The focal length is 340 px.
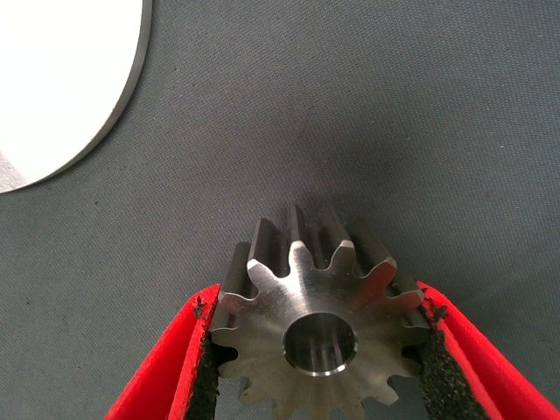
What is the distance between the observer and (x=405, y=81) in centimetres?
10.9

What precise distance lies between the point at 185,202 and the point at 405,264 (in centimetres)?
8.2

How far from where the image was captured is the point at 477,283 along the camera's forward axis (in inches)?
4.94

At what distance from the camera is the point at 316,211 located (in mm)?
118

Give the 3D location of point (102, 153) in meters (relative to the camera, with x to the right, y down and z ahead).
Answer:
(-0.062, -0.017, 0.113)

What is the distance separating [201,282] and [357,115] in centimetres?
8.2

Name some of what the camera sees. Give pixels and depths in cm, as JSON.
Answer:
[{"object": "round plate", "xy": [60, 84], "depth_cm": 10.2}]

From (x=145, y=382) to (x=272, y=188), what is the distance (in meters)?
0.071

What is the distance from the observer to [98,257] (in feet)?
0.407

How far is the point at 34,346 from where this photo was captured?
135 millimetres

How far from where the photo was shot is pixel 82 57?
0.100m

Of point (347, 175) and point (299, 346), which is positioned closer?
point (299, 346)

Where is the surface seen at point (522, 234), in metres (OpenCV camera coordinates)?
(0.087, 0.011, 0.122)

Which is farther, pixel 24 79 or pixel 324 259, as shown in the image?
pixel 24 79

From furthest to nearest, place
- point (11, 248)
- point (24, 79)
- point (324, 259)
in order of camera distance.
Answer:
point (11, 248) > point (24, 79) > point (324, 259)

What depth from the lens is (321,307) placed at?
0.072 m

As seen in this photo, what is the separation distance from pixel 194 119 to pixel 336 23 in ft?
0.179

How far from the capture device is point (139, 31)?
9.9cm
